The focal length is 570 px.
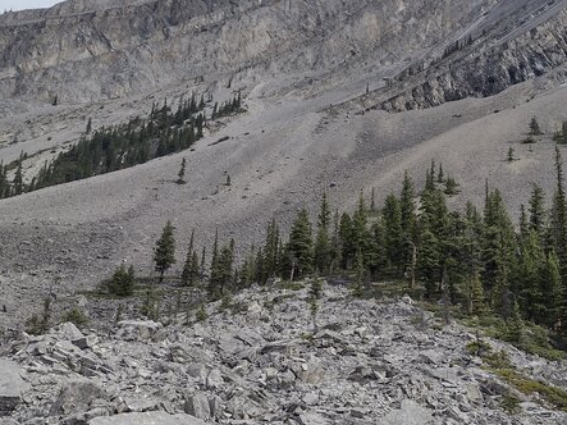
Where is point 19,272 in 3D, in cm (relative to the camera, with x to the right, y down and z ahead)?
(-3524, 774, 8446)

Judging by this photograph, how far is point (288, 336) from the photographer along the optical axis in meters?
35.7

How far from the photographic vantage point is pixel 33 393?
20885 mm

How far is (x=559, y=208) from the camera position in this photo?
2788 inches

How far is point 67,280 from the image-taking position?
81.5m

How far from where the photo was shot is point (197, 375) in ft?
74.7

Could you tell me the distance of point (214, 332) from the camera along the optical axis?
38.0 meters

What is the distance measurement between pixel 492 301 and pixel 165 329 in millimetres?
32433

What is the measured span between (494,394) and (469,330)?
15.5 m

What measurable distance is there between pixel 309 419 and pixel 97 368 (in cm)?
998

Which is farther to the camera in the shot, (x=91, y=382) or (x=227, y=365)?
(x=227, y=365)

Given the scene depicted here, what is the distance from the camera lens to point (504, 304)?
52.6 meters

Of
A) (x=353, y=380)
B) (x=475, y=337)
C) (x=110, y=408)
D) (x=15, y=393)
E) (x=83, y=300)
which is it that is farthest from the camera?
(x=83, y=300)

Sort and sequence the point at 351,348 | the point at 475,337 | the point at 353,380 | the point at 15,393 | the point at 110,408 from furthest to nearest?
the point at 475,337
the point at 351,348
the point at 353,380
the point at 15,393
the point at 110,408

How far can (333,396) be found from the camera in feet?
71.9

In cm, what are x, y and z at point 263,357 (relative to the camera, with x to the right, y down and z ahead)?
(-84, 712, 2933)

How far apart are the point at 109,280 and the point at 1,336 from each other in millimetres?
30806

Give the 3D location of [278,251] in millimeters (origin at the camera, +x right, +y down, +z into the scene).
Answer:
(-337, 5124, 77801)

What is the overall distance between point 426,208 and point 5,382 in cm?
5487

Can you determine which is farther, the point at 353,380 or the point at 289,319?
the point at 289,319

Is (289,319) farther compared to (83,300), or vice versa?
(83,300)

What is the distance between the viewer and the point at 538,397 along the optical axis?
83.5ft

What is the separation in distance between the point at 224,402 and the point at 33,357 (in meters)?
9.39
